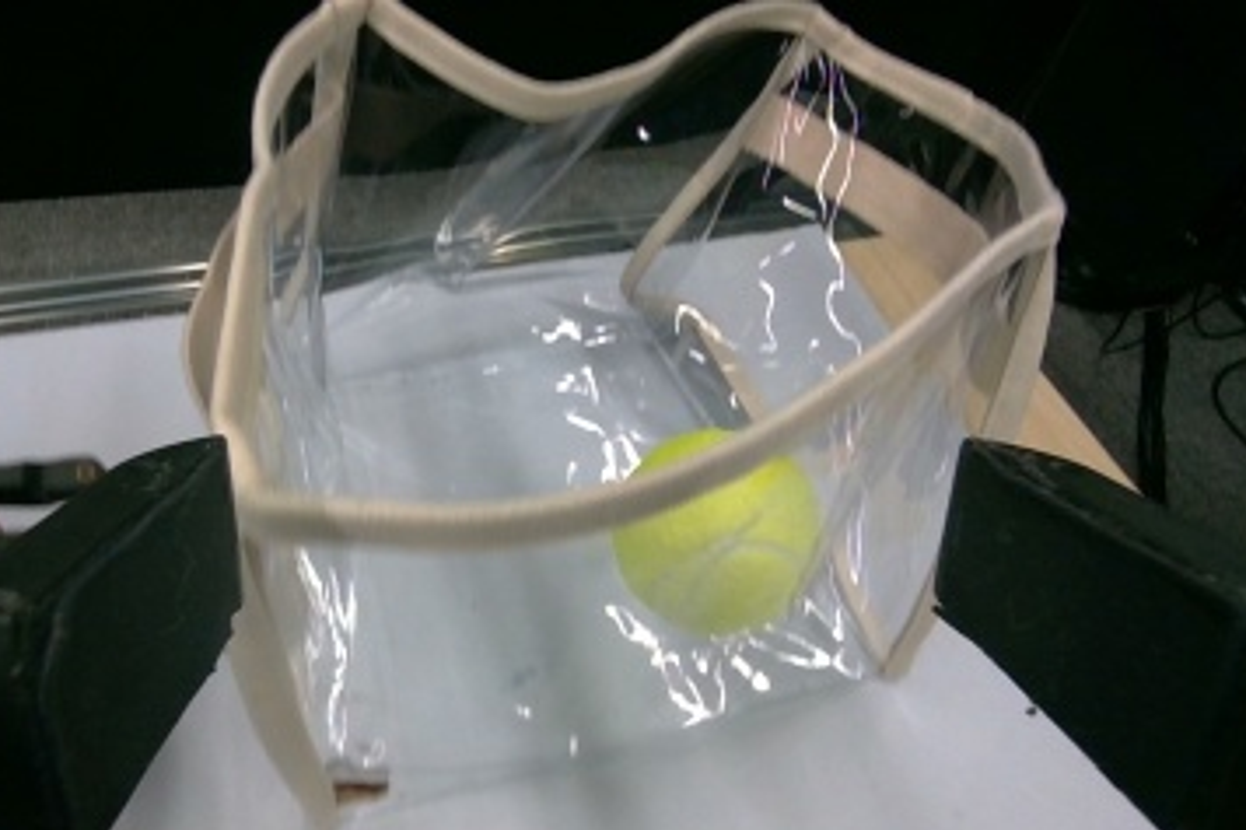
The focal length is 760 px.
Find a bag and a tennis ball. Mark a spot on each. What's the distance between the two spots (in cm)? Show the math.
Bag: pixel (621, 316), depth ≈ 42.5 cm
Tennis ball: pixel (712, 555), depth ≈ 34.8 cm
Difference across the image ≈ 12.3 cm
Depth difference = 42.5 − 34.8 = 7.7 cm
Straight-line distance = √(difference across the image² + depth difference²) = √(12.3² + 7.7²) = 14.5 cm
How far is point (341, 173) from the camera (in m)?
0.273
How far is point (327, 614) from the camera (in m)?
0.322
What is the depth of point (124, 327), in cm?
39.2
